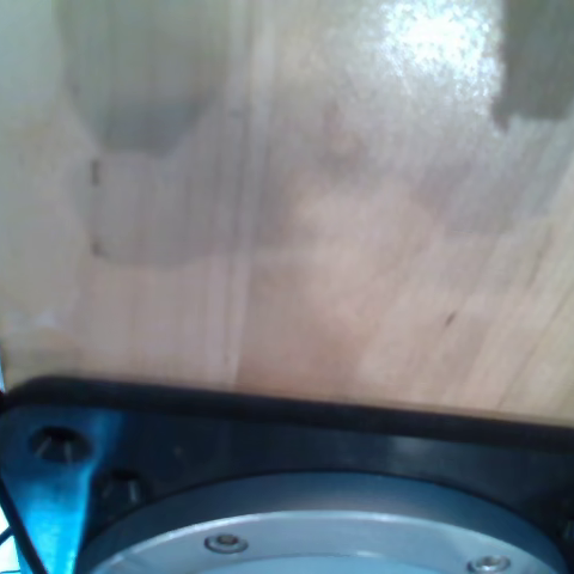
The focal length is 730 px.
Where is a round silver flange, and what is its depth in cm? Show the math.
Location: (341, 523)
Opposite edges: (116, 523), (529, 523)
Span in pixels = 529 − 116 = 413 px
True span ≈ 8.4 cm
Depth = focal length × true span ÷ span in pixels = 730 × 8.4 ÷ 413 = 14.8 cm
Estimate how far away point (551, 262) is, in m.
0.115
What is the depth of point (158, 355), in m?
0.131
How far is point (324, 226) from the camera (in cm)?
11.1
